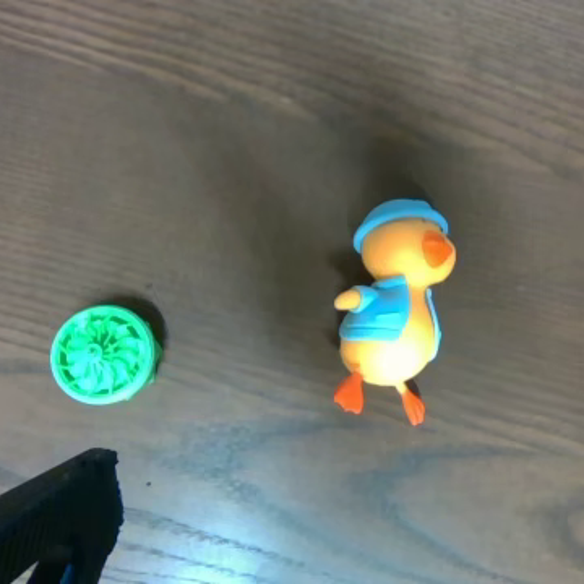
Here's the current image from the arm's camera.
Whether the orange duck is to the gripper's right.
yes
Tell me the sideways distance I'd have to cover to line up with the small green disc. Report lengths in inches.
left: 5.3
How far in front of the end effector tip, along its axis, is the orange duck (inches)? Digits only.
6.7
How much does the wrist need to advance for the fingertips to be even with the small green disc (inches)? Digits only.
6.4
